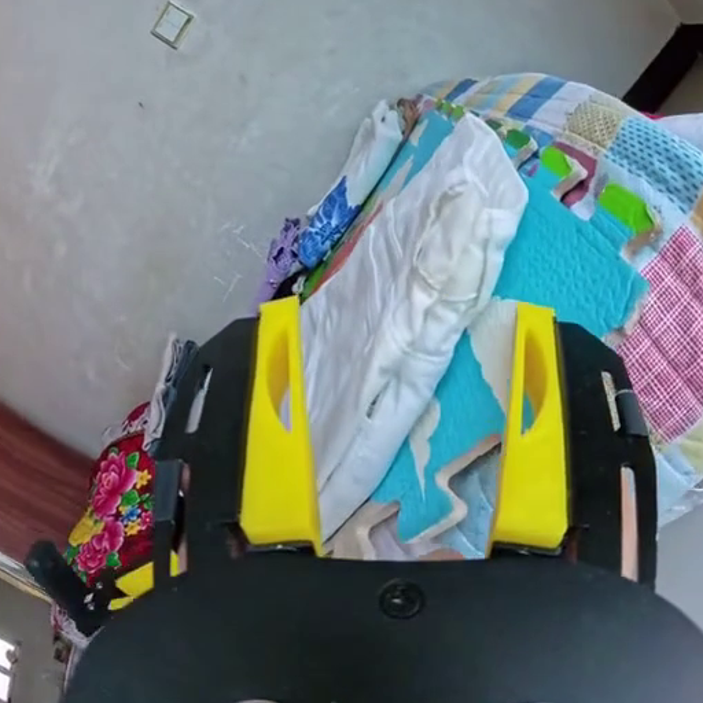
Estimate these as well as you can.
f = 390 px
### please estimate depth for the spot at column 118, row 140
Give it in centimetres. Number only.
119.2

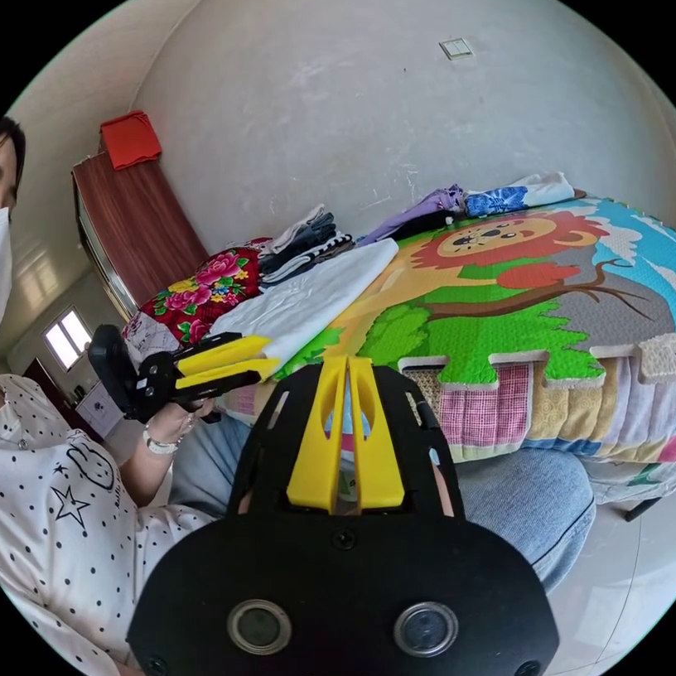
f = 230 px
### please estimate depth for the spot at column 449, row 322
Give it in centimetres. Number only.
27.5

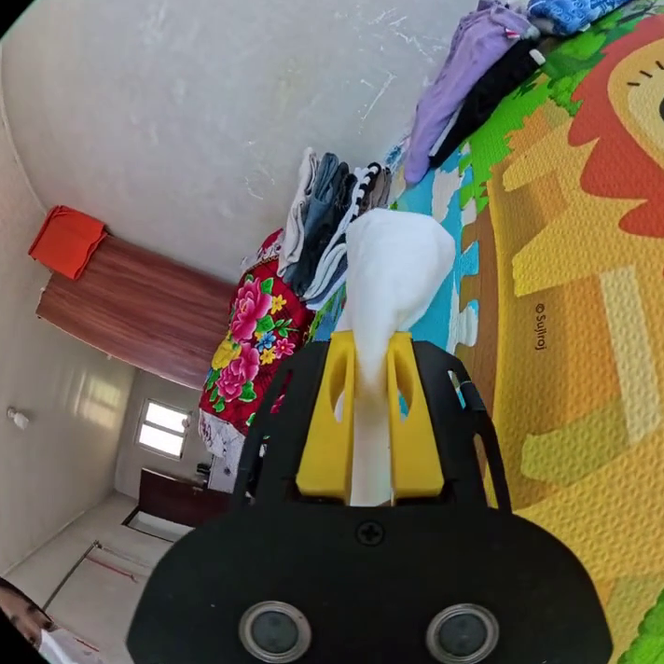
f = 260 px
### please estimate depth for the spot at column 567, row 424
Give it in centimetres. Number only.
13.2

